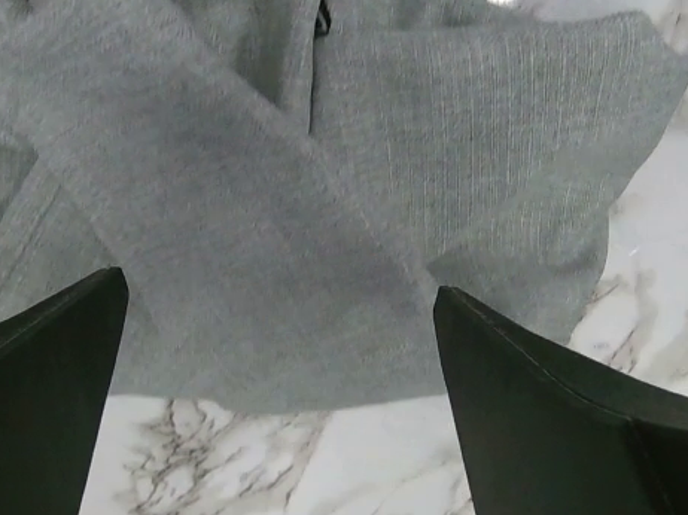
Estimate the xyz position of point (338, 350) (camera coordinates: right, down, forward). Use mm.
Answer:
(-2, 30, 191)

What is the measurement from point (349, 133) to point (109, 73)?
0.068m

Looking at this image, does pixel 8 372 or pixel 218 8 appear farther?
pixel 218 8

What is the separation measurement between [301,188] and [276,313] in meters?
0.045

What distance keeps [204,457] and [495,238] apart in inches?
6.28

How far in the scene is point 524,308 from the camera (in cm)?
20.7

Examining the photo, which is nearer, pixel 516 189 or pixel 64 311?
pixel 64 311

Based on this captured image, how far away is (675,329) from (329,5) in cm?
21.8

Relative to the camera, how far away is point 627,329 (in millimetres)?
274

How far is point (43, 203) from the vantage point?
166 millimetres

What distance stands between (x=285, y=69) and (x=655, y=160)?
0.159 metres

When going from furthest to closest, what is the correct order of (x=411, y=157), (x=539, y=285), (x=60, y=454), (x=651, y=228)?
(x=651, y=228), (x=539, y=285), (x=411, y=157), (x=60, y=454)

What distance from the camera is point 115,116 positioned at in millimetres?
150

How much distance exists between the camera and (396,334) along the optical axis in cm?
18.4

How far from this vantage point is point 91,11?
130 mm

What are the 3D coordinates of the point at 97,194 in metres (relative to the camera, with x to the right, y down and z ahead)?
(-0.072, -0.018, 0.164)

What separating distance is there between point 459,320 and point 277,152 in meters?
0.064

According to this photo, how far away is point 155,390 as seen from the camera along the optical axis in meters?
0.207

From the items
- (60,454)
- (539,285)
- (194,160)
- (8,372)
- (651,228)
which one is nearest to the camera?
(8,372)

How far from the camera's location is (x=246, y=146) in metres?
0.155

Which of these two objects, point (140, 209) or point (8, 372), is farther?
point (140, 209)

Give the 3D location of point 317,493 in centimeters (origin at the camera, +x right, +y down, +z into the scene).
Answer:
(-1.3, 11.2, 28.3)

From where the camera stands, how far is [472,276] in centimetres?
21.1
